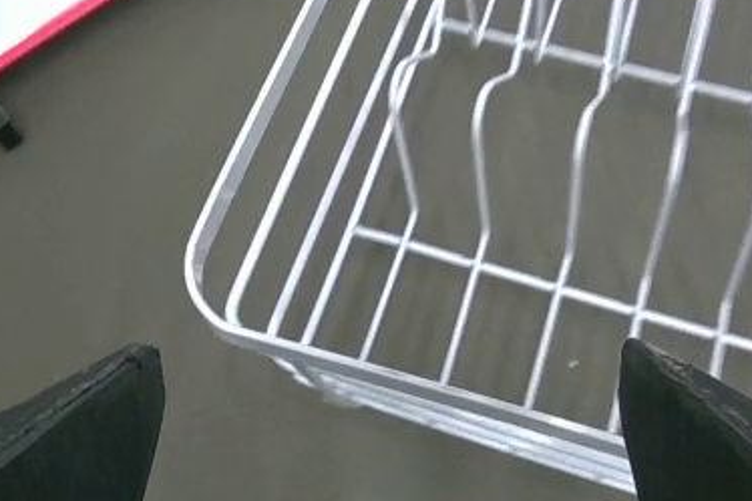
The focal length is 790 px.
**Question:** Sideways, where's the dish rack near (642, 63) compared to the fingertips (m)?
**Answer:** Looks like 0.115 meters to the right.

